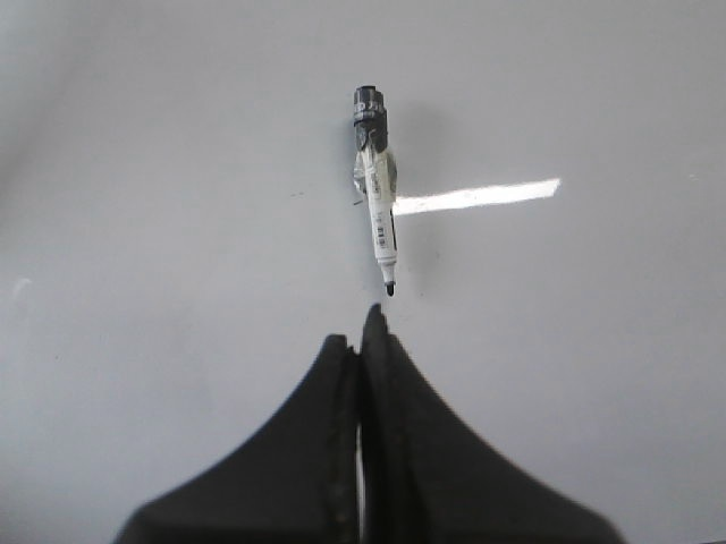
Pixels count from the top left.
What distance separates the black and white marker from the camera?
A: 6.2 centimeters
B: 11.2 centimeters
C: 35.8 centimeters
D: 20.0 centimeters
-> C
